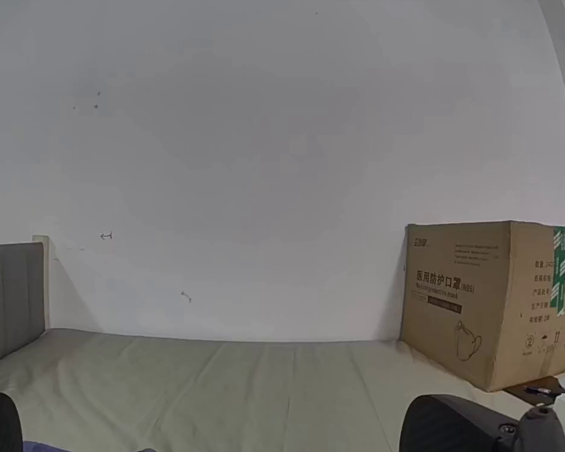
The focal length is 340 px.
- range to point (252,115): 36.1 inches.
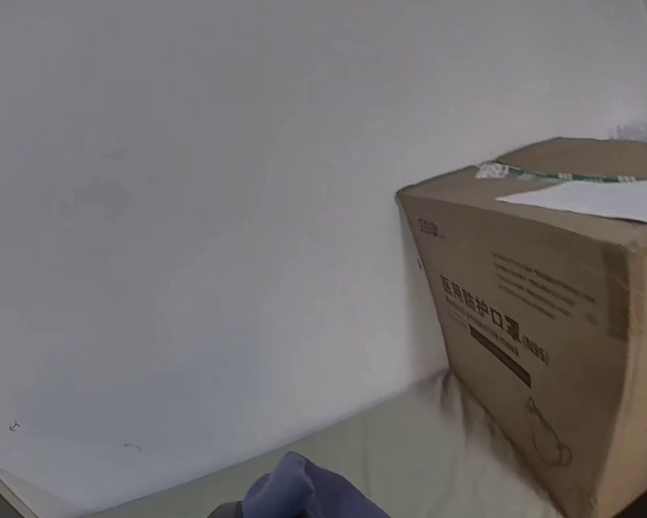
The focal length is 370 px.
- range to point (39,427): 30.1 inches.
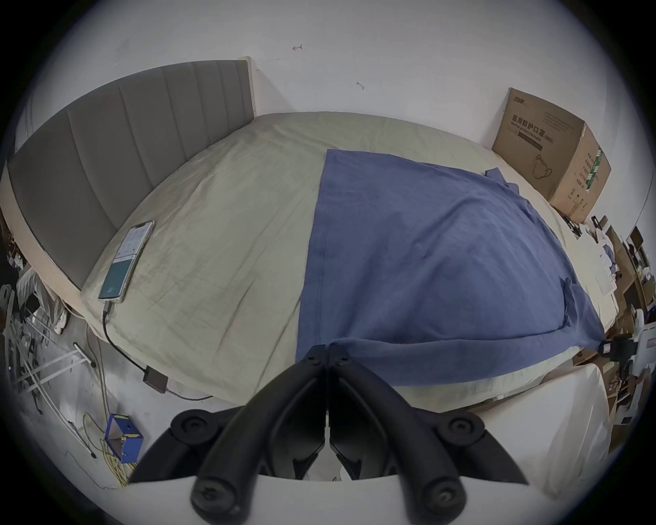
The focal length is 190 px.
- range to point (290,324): 6.8 inches.
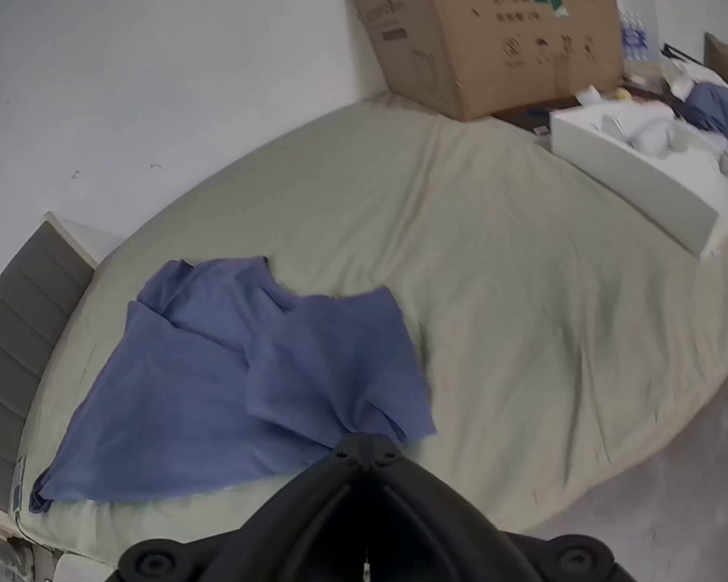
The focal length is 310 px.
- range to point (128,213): 40.5 inches.
